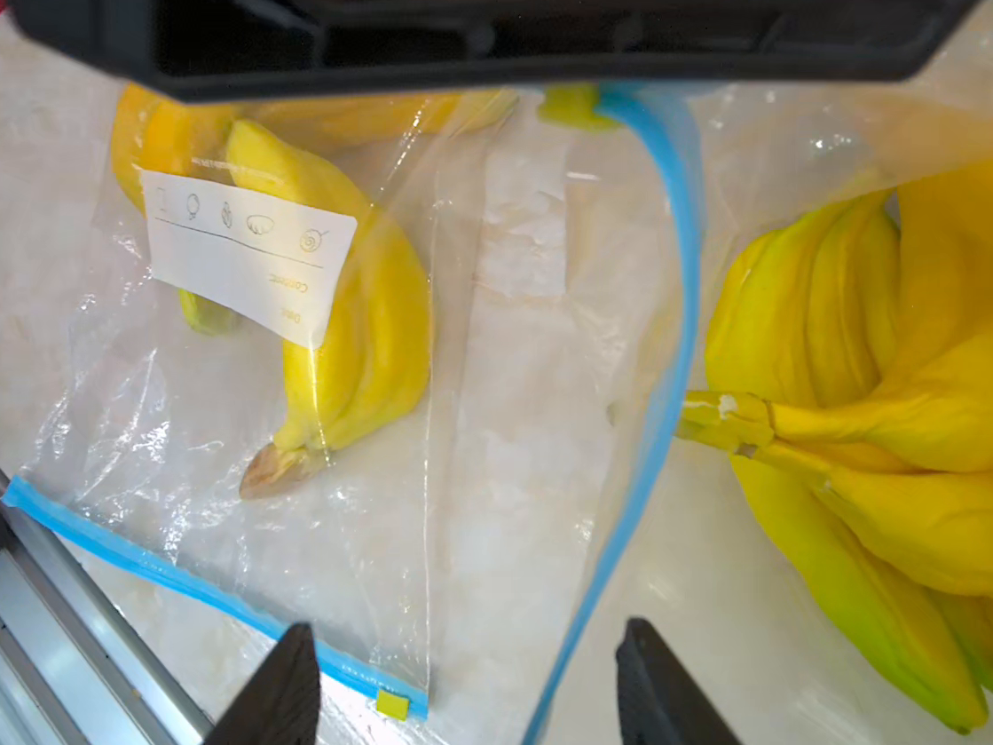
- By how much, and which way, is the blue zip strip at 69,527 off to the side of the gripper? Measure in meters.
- Looks like 0.214 m left.
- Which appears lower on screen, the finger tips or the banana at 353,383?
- In the photo, the finger tips appear lower than the banana at 353,383.
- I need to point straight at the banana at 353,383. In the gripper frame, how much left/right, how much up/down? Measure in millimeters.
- Go 50 mm left and 55 mm down.
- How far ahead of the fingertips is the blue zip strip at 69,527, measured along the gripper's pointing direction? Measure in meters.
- Approximately 0.176 m.
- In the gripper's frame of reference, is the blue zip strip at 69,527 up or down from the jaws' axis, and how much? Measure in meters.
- It's 0.150 m down.
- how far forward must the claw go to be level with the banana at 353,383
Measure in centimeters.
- Estimated 16.4 cm.
